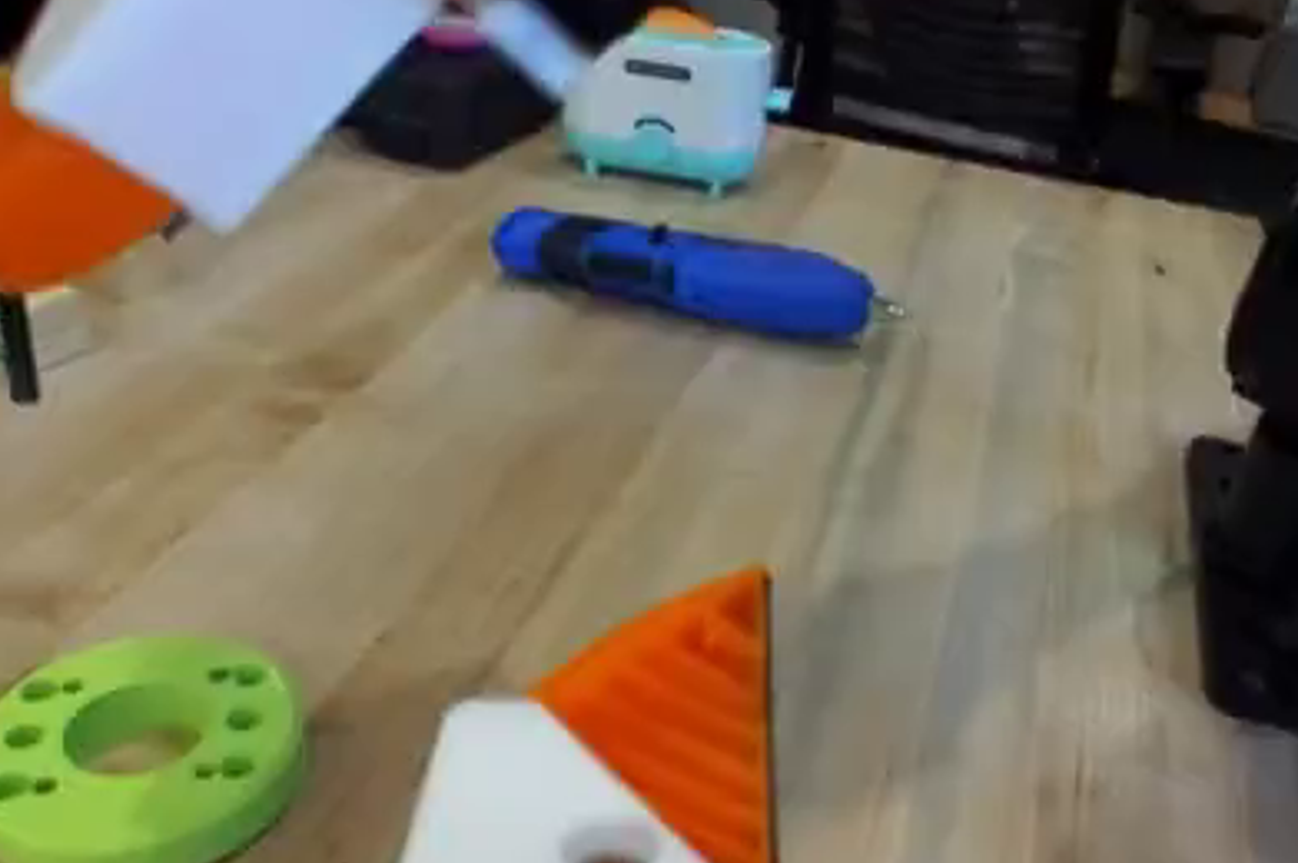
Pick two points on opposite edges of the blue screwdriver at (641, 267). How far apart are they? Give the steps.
Physical size ≈ 22.8 cm
Edge pixels: (492, 242), (898, 310)
Size in pixels = √((898 - 492)² + (310 - 242)²) = 412 px
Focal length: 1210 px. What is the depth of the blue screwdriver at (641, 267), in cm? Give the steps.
Distance from the camera = focal length × physical size / size in pixels = 1210 × 22.8 / 412 = 67.0 cm
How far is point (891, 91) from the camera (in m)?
1.64
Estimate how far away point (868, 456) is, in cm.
55.8
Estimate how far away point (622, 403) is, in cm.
56.8
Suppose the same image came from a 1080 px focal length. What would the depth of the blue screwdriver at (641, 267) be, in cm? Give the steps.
Distance from the camera = focal length × physical size / size in pixels = 1080 × 22.8 / 412 = 59.8 cm
